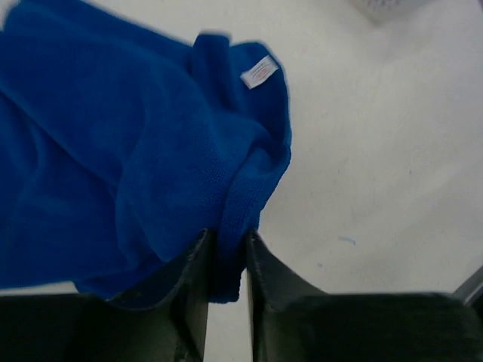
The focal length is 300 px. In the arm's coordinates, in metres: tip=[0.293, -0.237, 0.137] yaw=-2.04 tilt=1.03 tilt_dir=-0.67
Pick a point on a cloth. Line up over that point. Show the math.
Cloth: at (179, 128)
Where the gripper would land: (230, 231)
Error right in the picture ≈ -0.021 m
Error up in the picture ≈ 0.070 m
Picture right, in the arm's axes = (cos(yaw), sin(yaw)) = (cos(-2.04), sin(-2.04)) = (-0.452, -0.892)
Picture up, in the arm's axes = (-sin(yaw), cos(yaw)) = (0.892, -0.452)
Move = error right * picture right + error up * picture up = -0.021 * (-0.452, -0.892) + 0.070 * (0.892, -0.452) = (0.072, -0.013) m
New position = tip + move = (0.293, -0.237) + (0.072, -0.013) = (0.365, -0.250) m
Length of the move = sqrt(0.072^2 + (-0.013)^2) = 0.073 m
Already lined up (within 0.02 m)? 0.073 >= 0.02, so no
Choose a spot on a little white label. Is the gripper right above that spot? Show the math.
Little white label: at (253, 77)
Where the gripper would land: (230, 231)
Error right in the picture ≈ 0.041 m
Error up in the picture ≈ 0.131 m
Picture right, in the arm's axes = (cos(yaw), sin(yaw)) = (cos(-2.04), sin(-2.04)) = (-0.452, -0.892)
Picture up, in the arm's axes = (-sin(yaw), cos(yaw)) = (0.892, -0.452)
Move = error right * picture right + error up * picture up = 0.041 * (-0.452, -0.892) + 0.131 * (0.892, -0.452) = (0.098, -0.096) m
New position = tip + move = (0.293, -0.237) + (0.098, -0.096) = (0.391, -0.333) m
Length of the move = sqrt(0.098^2 + (-0.096)^2) = 0.137 m
Lined up (within 0.02 m)? 0.137 >= 0.02, so no
